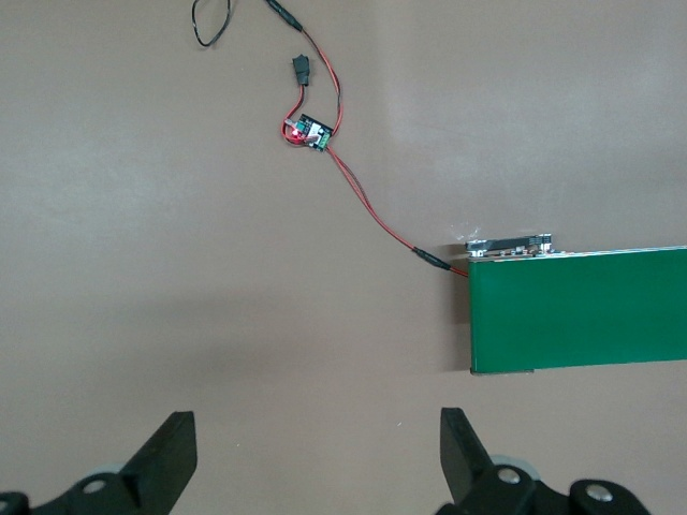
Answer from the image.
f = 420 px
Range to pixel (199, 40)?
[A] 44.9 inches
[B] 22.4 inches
B

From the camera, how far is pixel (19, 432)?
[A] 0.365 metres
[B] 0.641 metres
B

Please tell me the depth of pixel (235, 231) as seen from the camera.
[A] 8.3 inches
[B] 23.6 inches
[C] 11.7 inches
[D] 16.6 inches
B

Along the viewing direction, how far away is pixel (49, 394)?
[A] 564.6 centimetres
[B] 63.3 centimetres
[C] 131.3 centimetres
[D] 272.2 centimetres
B

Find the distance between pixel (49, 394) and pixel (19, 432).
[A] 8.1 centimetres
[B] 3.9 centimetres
A

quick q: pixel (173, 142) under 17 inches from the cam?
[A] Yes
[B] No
B

